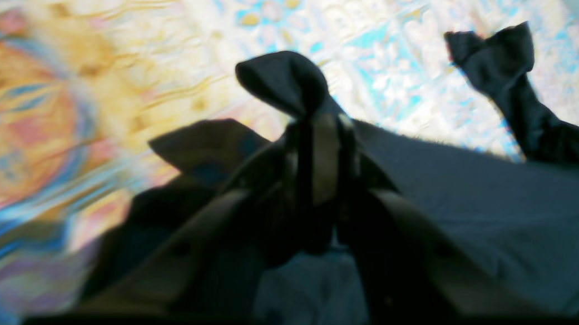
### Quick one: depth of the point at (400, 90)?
275 mm.

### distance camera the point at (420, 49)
300 mm.

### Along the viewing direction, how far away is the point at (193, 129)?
183 mm.

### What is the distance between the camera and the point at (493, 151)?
328 mm.

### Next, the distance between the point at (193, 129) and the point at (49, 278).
95 mm.

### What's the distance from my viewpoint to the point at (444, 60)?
319 mm.

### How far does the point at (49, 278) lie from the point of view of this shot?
145 mm.

